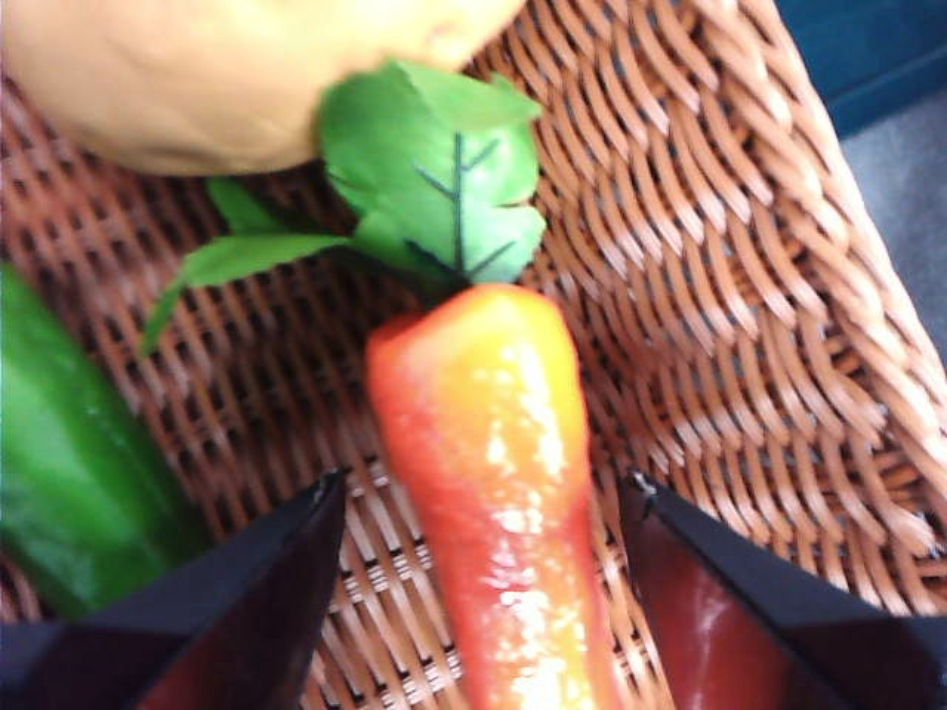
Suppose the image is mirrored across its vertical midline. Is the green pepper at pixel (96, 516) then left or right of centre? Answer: right
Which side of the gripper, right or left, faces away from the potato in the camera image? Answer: right
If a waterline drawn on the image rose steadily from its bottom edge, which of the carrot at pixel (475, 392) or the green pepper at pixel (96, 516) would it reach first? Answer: the green pepper
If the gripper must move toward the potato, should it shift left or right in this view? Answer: left
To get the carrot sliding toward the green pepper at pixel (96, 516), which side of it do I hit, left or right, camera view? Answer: right
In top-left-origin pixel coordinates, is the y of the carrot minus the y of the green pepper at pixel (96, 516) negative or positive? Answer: negative
